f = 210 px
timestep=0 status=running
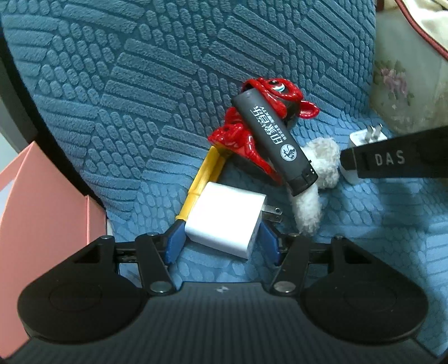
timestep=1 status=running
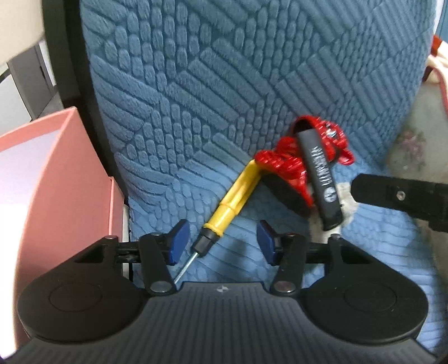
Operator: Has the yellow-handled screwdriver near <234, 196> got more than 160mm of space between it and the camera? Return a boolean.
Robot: True
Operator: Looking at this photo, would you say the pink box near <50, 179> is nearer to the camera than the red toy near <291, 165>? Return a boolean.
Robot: True
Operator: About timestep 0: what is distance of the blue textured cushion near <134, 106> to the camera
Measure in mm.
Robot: Close to 161mm.
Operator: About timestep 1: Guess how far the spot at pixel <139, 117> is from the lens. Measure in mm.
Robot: I'd estimate 150mm.
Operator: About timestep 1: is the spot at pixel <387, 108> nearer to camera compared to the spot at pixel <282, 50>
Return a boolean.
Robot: False
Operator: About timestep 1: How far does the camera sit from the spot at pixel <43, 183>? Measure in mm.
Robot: The depth is 83mm.
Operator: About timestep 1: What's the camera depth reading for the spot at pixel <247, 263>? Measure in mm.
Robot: Looks like 179mm.
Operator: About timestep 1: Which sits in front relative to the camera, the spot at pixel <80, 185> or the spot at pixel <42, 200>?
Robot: The spot at pixel <42, 200>, it seems.
